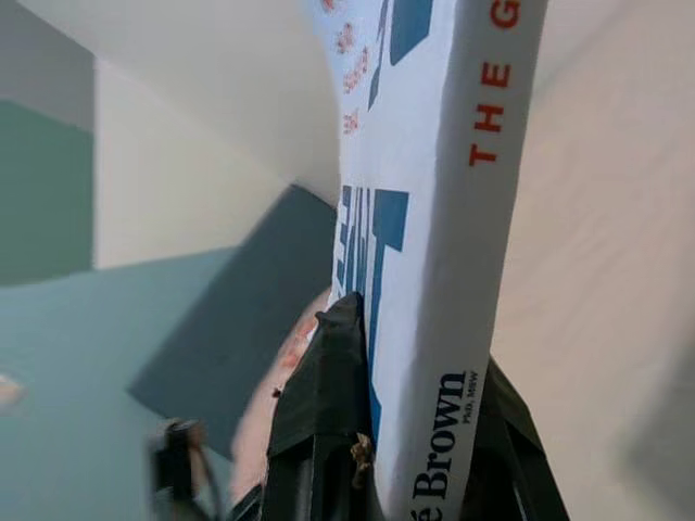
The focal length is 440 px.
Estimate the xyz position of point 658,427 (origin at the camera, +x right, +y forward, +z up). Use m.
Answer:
(0.146, 0.208, -0.080)

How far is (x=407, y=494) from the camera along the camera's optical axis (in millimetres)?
61

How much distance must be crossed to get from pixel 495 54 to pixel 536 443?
0.058 metres

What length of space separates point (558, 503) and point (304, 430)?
38 mm

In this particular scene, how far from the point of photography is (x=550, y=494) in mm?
65

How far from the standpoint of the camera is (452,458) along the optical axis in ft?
0.200

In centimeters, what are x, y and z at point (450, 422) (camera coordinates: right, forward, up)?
(1.4, 6.0, -2.3)

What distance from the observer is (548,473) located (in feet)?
0.221

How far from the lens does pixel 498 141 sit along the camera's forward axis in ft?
0.178

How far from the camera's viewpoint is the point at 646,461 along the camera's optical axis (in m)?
0.204

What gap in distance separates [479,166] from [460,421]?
3.4 cm

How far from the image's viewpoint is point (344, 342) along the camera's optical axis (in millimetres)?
77

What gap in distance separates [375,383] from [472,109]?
4.2 centimetres

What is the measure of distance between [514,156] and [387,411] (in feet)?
0.128

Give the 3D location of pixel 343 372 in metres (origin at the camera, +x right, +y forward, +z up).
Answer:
(-0.001, 0.072, -0.019)

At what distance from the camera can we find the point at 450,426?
0.060 metres

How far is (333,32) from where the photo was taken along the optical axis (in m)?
0.155
